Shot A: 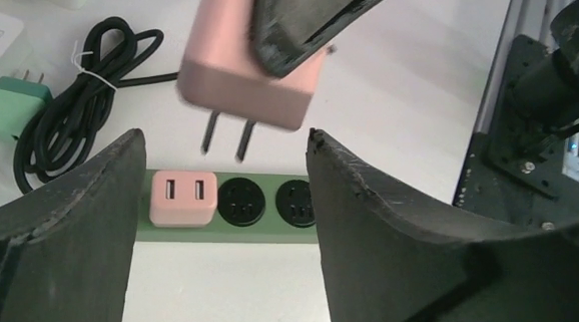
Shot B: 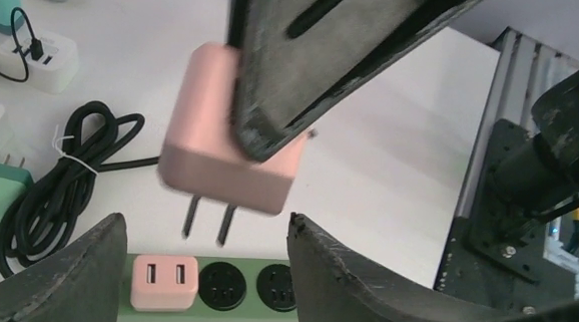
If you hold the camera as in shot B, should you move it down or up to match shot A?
down

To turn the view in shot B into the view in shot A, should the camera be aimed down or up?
down

